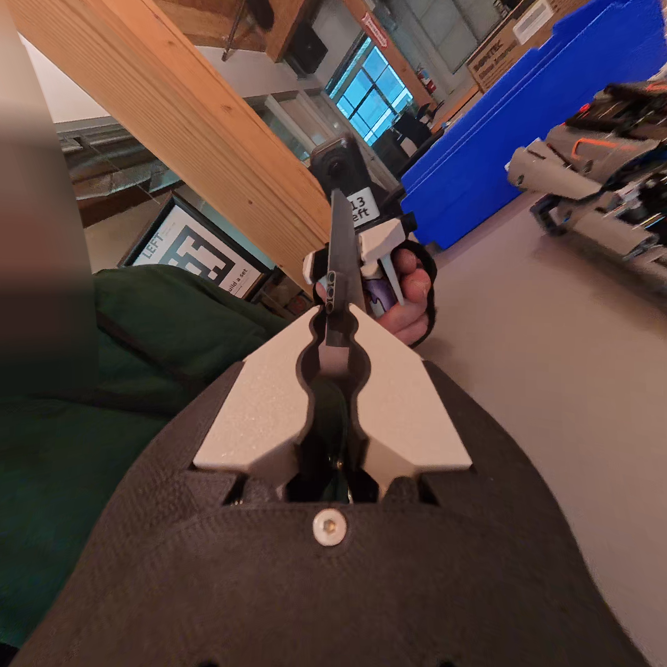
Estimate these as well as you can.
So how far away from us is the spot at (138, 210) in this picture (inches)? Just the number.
128.0
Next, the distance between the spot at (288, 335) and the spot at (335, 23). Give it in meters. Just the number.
6.862
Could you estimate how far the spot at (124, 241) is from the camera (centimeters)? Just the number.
301.3
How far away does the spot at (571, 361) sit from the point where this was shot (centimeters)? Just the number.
17.8
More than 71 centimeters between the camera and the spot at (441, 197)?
No
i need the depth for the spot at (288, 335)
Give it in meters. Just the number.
0.107
